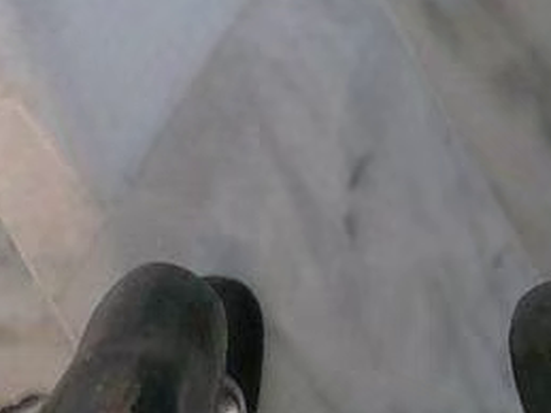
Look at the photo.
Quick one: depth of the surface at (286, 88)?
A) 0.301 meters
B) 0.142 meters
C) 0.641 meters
C
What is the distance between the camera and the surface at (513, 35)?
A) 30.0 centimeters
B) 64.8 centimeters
B
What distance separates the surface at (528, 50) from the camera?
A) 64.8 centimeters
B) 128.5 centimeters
A
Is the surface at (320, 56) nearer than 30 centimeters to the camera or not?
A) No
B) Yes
A
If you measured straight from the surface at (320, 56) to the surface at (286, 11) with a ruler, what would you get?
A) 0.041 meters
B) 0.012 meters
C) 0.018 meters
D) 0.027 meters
A
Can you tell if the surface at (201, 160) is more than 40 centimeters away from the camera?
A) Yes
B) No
A
